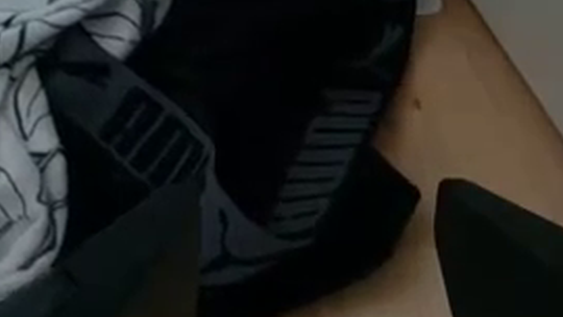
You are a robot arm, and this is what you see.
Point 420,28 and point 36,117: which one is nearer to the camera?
point 36,117
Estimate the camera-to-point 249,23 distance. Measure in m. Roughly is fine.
approx. 0.25 metres
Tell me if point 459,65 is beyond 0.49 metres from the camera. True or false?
false
